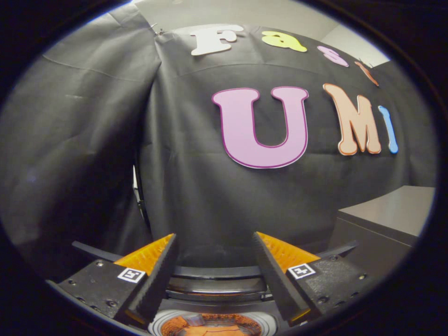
- The black cloth wall at pixel (204, 196) — depth?
- 35.3 cm.
- What depth would a depth sensor at the camera report for point (207, 223)?
- It's 34.6 cm away.
- Which has more distance from the camera: point (94, 120) or point (255, 80)?
- The farther one is point (255, 80).
